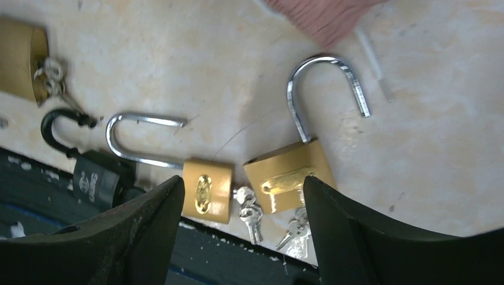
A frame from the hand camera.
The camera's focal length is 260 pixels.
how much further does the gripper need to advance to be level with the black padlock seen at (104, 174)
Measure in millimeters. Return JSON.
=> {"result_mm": 47}
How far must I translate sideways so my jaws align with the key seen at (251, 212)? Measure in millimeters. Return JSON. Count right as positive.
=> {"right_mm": 3}
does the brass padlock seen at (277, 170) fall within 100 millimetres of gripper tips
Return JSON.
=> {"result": true}
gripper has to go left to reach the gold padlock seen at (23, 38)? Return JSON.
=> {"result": true}
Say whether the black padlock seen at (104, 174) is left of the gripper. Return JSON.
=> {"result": true}
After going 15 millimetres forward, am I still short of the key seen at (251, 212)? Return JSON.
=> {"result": true}
